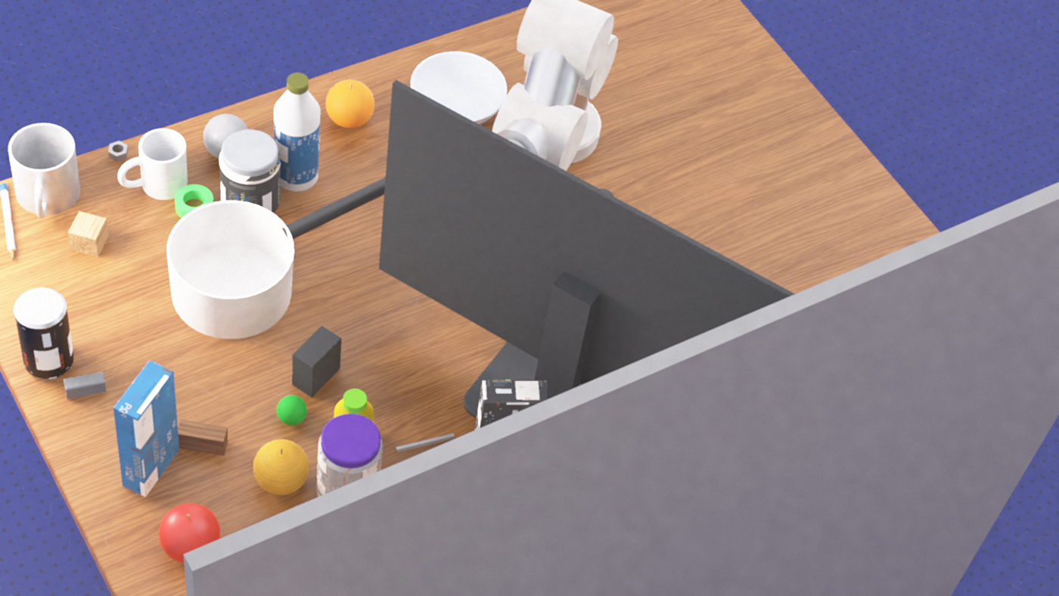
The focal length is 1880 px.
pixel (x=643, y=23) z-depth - 3.04 m
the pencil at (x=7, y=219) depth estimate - 2.65 m
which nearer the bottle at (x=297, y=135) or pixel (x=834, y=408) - pixel (x=834, y=408)
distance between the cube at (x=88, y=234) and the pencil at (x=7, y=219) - 0.13 m
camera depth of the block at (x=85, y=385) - 2.48 m
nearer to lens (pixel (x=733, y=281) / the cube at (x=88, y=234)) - pixel (x=733, y=281)
